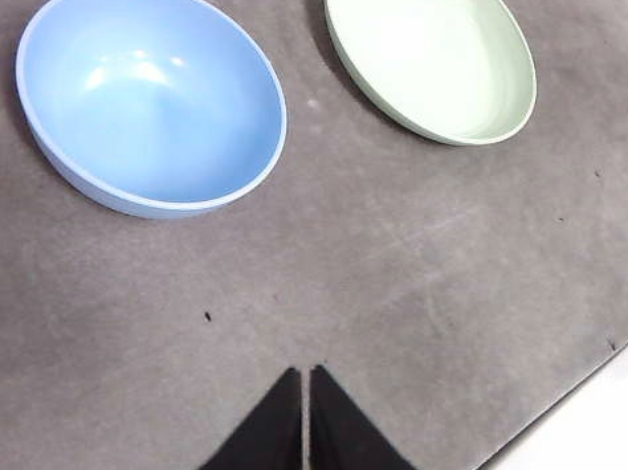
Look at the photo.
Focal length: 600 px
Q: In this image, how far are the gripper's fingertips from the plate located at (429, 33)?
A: 17.6 inches
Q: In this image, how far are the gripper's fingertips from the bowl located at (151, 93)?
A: 10.9 inches
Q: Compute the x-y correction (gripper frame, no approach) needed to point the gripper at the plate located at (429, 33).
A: right: 4.0 inches, up: 2.2 inches
